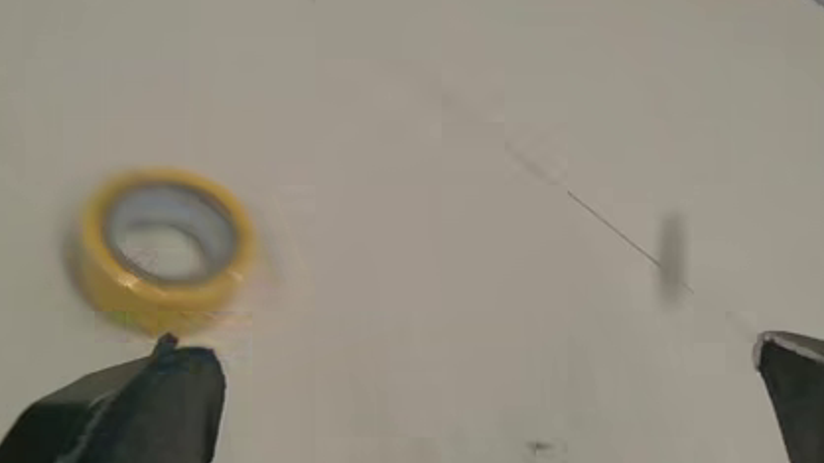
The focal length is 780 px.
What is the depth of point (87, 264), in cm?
20.4
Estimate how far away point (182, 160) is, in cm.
25.5
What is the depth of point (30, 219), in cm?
22.0
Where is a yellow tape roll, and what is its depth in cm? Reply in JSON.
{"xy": [168, 199], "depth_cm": 22.1}
